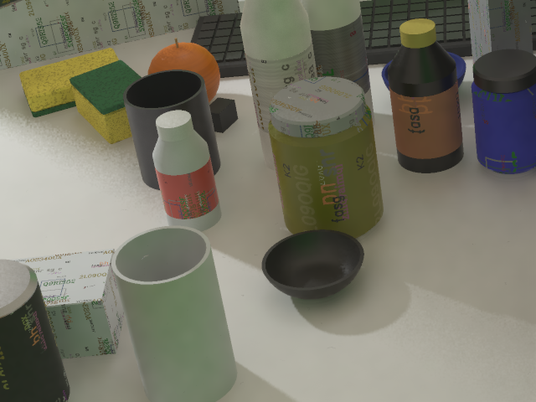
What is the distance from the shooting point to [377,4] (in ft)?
4.823

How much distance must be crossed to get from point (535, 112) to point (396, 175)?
13.6cm

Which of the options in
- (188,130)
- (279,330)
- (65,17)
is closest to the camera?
(279,330)

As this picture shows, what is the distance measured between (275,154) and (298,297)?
0.411ft

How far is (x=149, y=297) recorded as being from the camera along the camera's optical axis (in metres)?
0.929

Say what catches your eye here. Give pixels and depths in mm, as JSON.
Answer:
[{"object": "mug", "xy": [175, 315], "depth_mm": 936}, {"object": "block", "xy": [223, 114], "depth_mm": 1312}]

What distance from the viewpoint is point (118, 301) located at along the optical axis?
3.529 feet

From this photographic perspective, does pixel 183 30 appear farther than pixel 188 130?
Yes

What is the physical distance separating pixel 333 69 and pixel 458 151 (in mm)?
134

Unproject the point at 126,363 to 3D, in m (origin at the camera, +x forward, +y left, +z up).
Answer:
(1.039, 0.108, -0.124)

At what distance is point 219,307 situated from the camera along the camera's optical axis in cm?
96.4

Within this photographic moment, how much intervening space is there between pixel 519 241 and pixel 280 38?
10.49 inches

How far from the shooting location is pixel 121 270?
0.965 meters

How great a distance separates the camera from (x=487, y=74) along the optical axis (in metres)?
1.136

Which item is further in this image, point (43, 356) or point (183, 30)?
point (183, 30)

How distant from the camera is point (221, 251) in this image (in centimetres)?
114.7

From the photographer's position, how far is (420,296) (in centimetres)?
105.3

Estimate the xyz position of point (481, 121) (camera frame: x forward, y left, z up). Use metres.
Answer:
(1.160, -0.181, 0.067)
